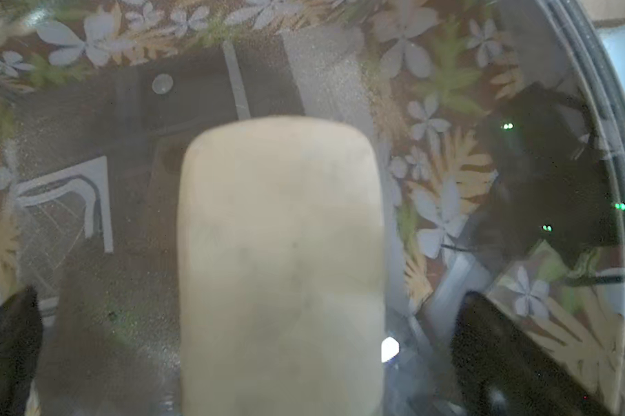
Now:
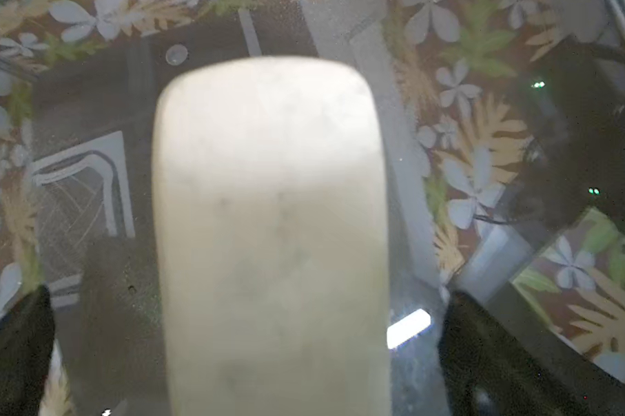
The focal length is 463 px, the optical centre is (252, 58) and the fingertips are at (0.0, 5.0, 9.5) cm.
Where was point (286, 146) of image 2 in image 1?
[300, 201]
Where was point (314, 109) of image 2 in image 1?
[325, 167]
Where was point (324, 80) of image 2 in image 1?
[334, 142]
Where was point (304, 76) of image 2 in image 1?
[318, 137]
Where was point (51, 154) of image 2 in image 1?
[36, 177]
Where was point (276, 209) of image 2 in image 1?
[290, 258]
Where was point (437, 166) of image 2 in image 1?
[408, 196]
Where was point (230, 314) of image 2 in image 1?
[245, 353]
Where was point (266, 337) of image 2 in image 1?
[277, 373]
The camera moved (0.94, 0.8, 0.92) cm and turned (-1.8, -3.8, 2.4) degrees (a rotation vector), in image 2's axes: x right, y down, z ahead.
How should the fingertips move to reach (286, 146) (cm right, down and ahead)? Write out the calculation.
Match in image 1: (300, 201)
Lens distortion: small
Corrected for the turn = (300, 201) rotated by (1.8, 3.8, -2.4) degrees = (336, 184)
Disparity in x = 336 − 286 = 50 px
Pixels from centre = 336 − 252 = 84 px
Depth = (focal length × move right − pixels from centre × move ahead) / disparity = (463 × 0.94 − 84 × 0.92) / 50 = (435.22 − 77.28) / 50 = 357.94 / 50 = 7.2 cm
Right of the camera = (x − centre x) × depth / focal length = (286 − 252) × 7.2 / 463 = 0.5 cm
Down from the camera = (y − centre y) × depth / focal length = (146 − 58) × 7.2 / 463 = 1.4 cm
Offset = (right, down, depth) − fingertips = (0.5, 1.4, 7.2) − (0.0, 5.0, 9.5) = (0.5, -3.6, -2.3) cm
Would closing now pinch that exact spot? no
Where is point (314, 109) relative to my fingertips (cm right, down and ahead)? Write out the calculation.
Match in image 1: (325, 167)
Lens distortion: small
Corrected for the turn = (325, 167) rotated by (1.8, 3.8, -2.4) degrees = (360, 149)
Disparity in x = 360 − 314 = 46 px
Pixels from centre = 360 − 252 = 108 px
Depth = (focal length × move right − pixels from centre × move ahead) / disparity = (463 × 0.94 − 108 × 0.92) / 46 = (435.22 − 99.36) / 46 = 335.86 / 46 = 7.3 cm
Right of the camera = (x − centre x) × depth / focal length = (314 − 252) × 7.3 / 463 = 1.0 cm
Down from the camera = (y − centre y) × depth / focal length = (109 − 58) × 7.3 / 463 = 0.8 cm
Offset = (right, down, depth) − fingertips = (1.0, 0.8, 7.3) − (0.0, 5.0, 9.5) = (1.0, -4.2, -2.2) cm
Would closing now pinch that exact spot? no
